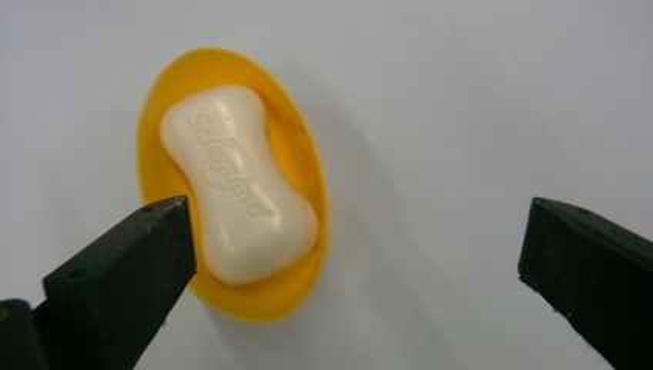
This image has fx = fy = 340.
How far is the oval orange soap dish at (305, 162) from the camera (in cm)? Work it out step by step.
Actual size ≈ 12.4 cm
Edges: (171, 64), (299, 301)
Size in pixels = √((299 − 171)² + (301 − 64)²) = 269 px
Distance from the camera = focal length × actual size ÷ size in pixels = 340 × 12.4 ÷ 269 = 15.7 cm
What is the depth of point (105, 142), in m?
0.204
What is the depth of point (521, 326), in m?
0.181
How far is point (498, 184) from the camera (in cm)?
20.5
